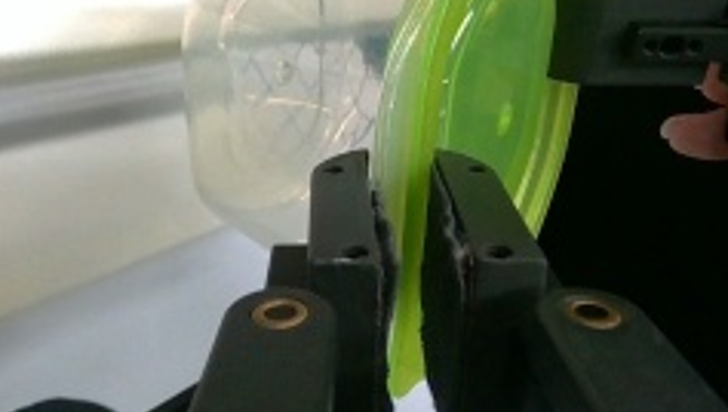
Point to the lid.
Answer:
[483,81]

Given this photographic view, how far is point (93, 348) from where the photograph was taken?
13.11 inches

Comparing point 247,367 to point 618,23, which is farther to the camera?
point 618,23

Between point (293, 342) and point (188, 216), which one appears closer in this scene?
point (293, 342)

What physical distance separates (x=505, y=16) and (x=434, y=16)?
63 mm

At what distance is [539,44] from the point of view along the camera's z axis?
0.17m

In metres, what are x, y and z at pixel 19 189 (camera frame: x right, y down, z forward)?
(-0.179, -0.009, 0.337)

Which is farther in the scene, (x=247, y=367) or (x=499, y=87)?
(x=499, y=87)

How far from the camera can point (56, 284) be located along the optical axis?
0.33 m

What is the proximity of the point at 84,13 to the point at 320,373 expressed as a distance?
438 mm

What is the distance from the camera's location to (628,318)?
72 mm

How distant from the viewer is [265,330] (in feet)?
0.22

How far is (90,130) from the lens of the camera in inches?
15.04

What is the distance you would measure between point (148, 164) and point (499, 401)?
35.1 centimetres

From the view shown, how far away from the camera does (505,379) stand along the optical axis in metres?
0.08

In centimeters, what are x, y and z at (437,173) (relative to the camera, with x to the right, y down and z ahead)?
(1.1, -0.5, 10.1)

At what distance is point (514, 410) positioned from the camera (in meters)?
0.08

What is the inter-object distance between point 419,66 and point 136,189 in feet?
1.03
